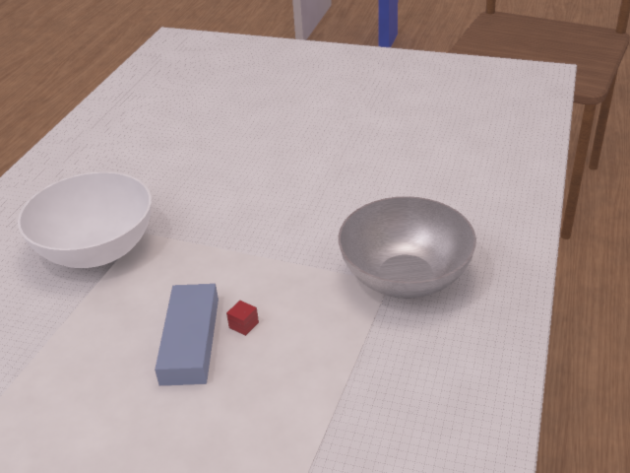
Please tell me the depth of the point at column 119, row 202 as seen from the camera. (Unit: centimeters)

110.7cm

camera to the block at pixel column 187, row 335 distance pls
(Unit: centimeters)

89.5cm

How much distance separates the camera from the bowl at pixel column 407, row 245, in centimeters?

102.9cm

